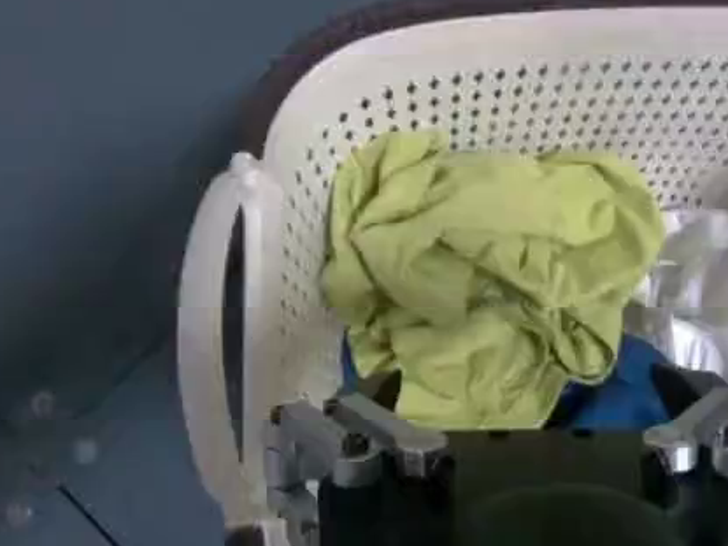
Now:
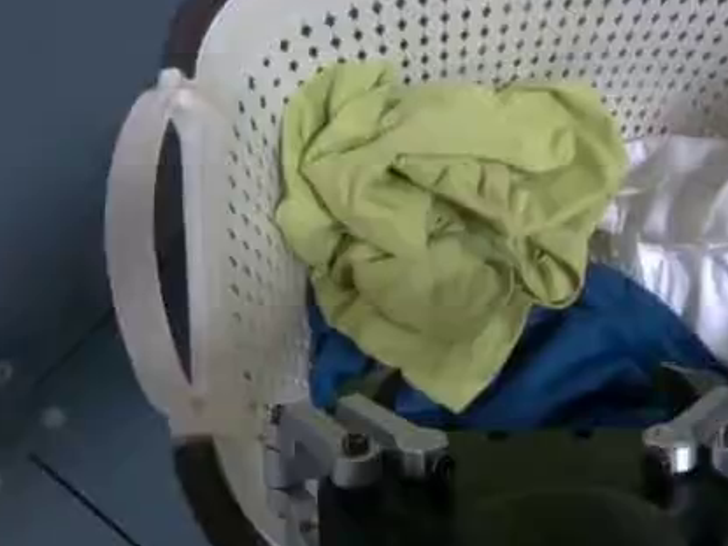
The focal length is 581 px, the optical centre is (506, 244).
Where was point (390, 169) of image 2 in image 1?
[436, 241]
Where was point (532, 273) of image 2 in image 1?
[566, 345]
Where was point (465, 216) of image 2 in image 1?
[504, 287]
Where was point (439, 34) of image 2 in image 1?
[490, 107]
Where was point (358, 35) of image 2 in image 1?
[413, 107]
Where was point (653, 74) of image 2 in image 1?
[694, 148]
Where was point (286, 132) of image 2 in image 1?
[336, 196]
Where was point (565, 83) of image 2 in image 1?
[607, 155]
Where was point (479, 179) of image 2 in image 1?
[522, 255]
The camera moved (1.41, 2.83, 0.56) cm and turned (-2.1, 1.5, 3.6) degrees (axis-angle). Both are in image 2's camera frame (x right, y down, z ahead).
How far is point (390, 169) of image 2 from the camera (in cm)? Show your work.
Same point in image 1: (436, 241)
Lens distortion: small
With the camera's turn undone = (436, 241) rotated by (2.1, -1.5, -3.6) degrees = (420, 225)
Disparity in y = 225 − 169 = 56 px
Pixels from centre = 225 − 244 = -19 px
Depth = (focal length × move down − pixels from centre × move ahead) ÷ disparity = (581 × 2.83 − (-19) × 0.56) ÷ 56 = (1644.23 − (-10.64)) ÷ 56 = 1654.87 ÷ 56 = 29.6 cm
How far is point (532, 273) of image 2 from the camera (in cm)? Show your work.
Same point in image 1: (566, 345)
Lens distortion: small
With the camera's turn undone = (566, 345) rotated by (2.1, -1.5, -3.6) degrees = (556, 320)
Disparity in y = 320 − 273 = 47 px
Pixels from centre = 320 − 244 = 76 px
Depth = (focal length × move down − pixels from centre × move ahead) ÷ disparity = (581 × 2.83 − 76 × 0.56) ÷ 47 = (1644.23 − 42.56) ÷ 47 = 1601.67 ÷ 47 = 34.1 cm
